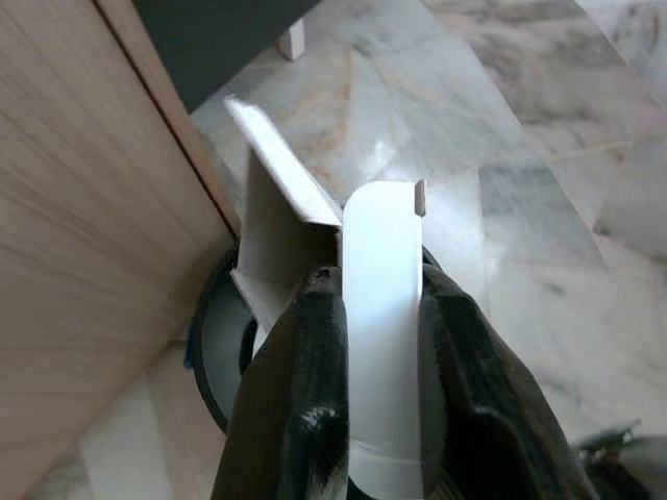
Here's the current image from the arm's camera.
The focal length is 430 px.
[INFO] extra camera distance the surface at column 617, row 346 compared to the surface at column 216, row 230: 10.4 inches
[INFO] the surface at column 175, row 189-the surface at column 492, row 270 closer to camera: The surface at column 175, row 189
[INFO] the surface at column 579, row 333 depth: 30.0 inches
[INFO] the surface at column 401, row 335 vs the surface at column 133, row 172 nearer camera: The surface at column 401, row 335
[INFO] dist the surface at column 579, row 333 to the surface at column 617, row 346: 2.9 inches
